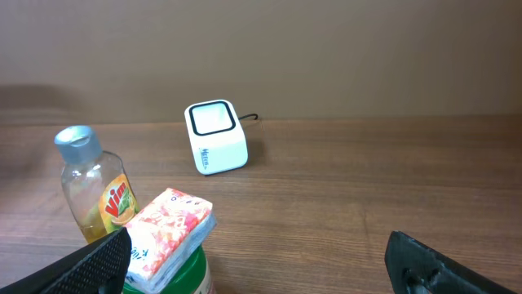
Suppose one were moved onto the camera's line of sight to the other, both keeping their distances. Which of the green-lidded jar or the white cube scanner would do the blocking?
the green-lidded jar
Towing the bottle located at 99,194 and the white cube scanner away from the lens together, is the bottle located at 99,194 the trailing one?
yes
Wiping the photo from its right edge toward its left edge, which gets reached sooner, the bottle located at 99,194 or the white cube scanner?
the white cube scanner
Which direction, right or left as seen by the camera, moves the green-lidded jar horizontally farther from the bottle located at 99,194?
right
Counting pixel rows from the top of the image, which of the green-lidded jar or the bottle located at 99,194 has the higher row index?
the green-lidded jar
